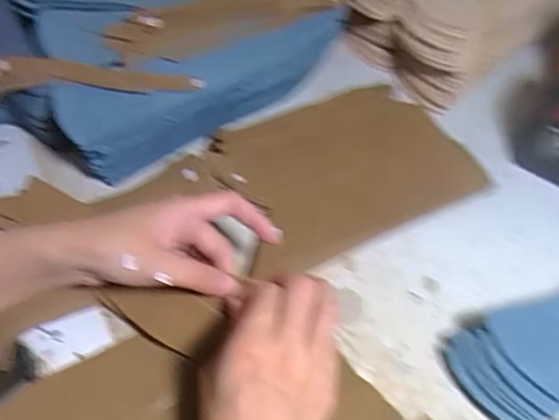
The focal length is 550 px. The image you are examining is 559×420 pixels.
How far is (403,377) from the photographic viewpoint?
1.306 ft

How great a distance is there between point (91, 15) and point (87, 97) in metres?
0.108

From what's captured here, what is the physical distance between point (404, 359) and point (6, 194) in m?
0.338

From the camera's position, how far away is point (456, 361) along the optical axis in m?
0.399

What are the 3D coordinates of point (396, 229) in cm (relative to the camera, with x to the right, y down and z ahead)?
(9.6, 1.7, 47.9)

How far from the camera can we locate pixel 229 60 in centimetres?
47.4

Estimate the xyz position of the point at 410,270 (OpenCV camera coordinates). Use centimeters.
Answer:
(10.2, 4.9, 45.4)

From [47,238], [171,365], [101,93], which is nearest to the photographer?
[47,238]

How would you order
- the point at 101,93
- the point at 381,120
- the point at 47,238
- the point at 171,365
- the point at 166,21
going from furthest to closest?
the point at 381,120, the point at 166,21, the point at 101,93, the point at 171,365, the point at 47,238

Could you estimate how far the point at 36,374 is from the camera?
13.67 inches

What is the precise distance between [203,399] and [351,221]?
0.793ft

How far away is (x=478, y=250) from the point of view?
0.477m

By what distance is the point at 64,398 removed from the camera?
0.342 m

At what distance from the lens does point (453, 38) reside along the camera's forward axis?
534mm

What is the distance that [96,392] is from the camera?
34.8cm

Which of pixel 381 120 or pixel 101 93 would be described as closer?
pixel 101 93

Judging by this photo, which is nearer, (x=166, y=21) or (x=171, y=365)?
(x=171, y=365)

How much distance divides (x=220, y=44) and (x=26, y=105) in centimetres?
17.1

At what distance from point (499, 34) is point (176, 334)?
1.346ft

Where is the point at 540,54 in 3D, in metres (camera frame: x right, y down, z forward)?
(0.301, -0.181, 0.697)

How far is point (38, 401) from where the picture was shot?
13.29 inches

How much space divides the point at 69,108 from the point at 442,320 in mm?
330

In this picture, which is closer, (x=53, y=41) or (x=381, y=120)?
(x=53, y=41)
